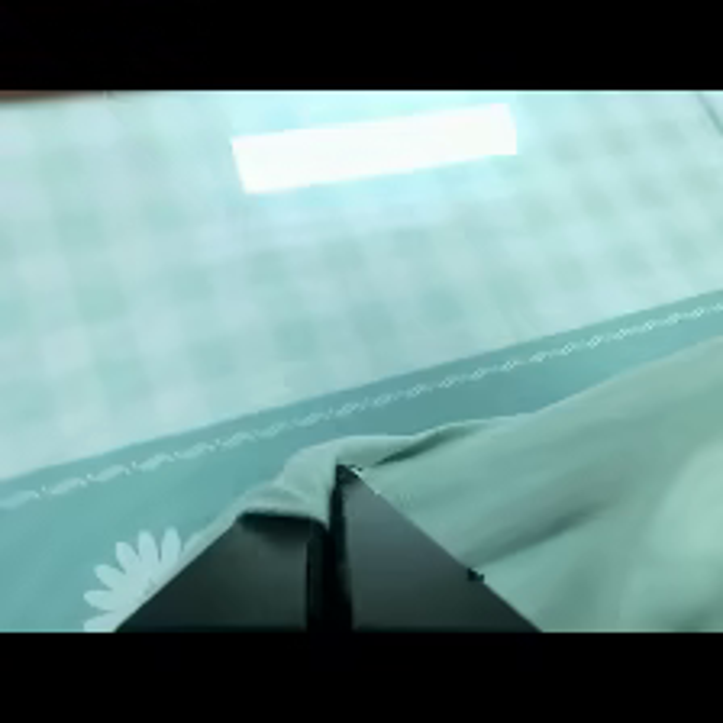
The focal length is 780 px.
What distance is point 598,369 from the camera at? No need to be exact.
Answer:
~76 centimetres
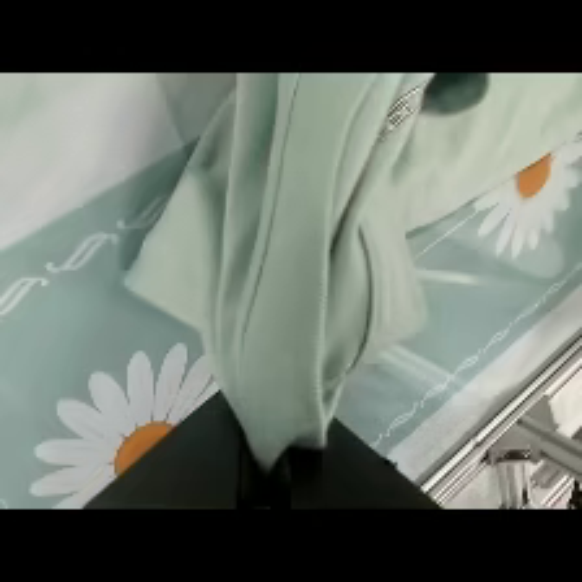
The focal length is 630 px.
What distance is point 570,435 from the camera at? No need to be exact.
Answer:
~58 centimetres
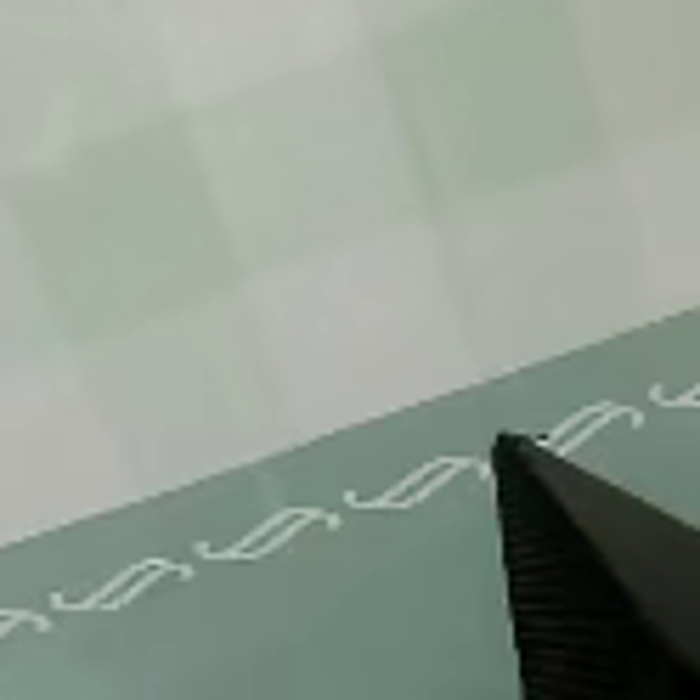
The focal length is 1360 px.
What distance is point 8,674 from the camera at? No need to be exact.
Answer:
~31 centimetres
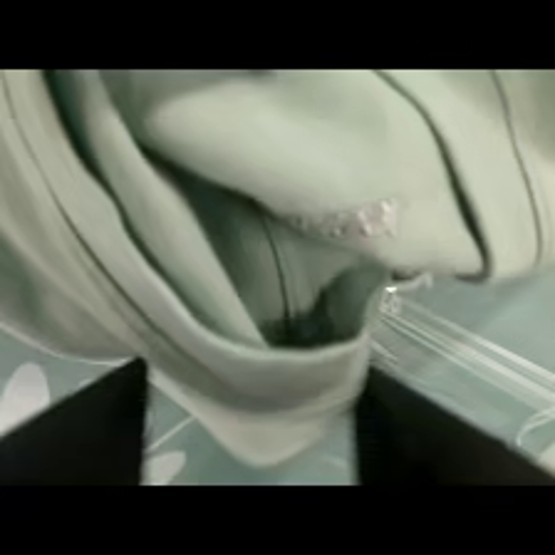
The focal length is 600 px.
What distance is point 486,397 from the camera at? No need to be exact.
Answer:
~25 centimetres
